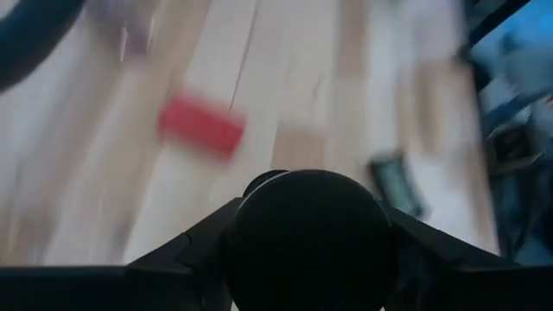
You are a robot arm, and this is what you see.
Question: How far from the surface at (221, 93) is the hourglass @ (307, 246), in mm?
Answer: 199 mm

Question: How far from the surface at (386, 159) is the surface at (202, 238), in mm?
Answer: 218 mm

Question: How far from the surface at (255, 269) is the surface at (424, 165), in mm?
Answer: 259 mm

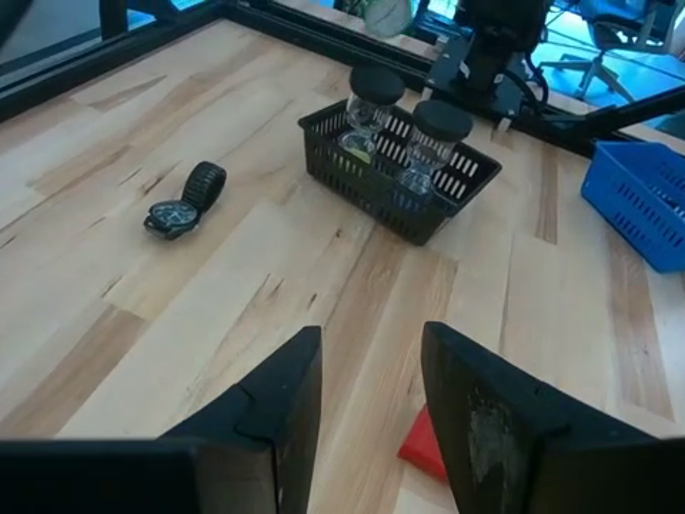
Question: How far from the surface at (308, 220) is the block @ (421, 440), in mm?
Answer: 201 mm

Question: How far from the surface at (221, 304) is the surface at (54, 271), in mm?
Answer: 110 mm

Question: How far from the surface at (42, 239) is the surface at (571, 367), in mm?
Answer: 390 mm

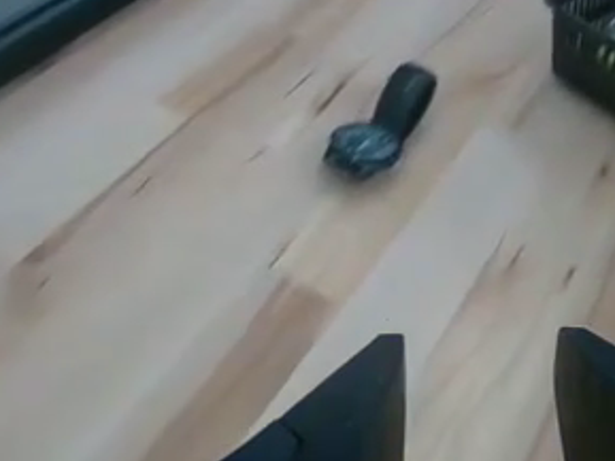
Question: How far from the surface at (543, 200) is the surface at (473, 255), in mm?
Answer: 55 mm

Question: How far from the surface at (150, 236) is the surface at (526, 226), in mm?
Answer: 179 mm

Question: How far from the surface at (162, 111) is the surface at (60, 453), in mm?
Answer: 187 mm

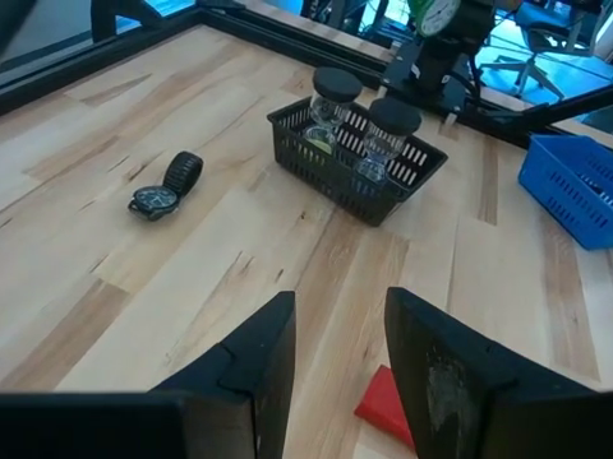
Question: How far from the surface at (363, 101) is the surface at (441, 88), in mm?
Answer: 116 mm

Question: How far from the surface at (494, 196) is the surface at (362, 259), in mm?
Answer: 222 mm

Question: How far from the surface at (304, 389) is the surface at (32, 42), in mm?
Answer: 2654 mm

